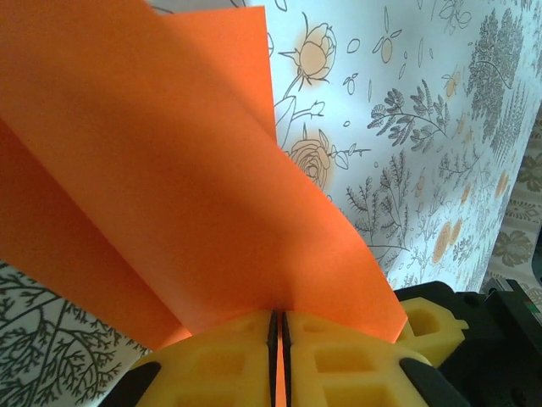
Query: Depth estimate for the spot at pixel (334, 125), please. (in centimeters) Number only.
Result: 12.2
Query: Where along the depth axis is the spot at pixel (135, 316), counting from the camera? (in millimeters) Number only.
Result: 79
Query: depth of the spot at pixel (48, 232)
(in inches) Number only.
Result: 2.4
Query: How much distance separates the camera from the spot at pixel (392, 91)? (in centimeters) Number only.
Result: 14.8
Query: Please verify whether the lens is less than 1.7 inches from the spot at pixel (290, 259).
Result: No.
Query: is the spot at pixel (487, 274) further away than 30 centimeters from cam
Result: Yes.
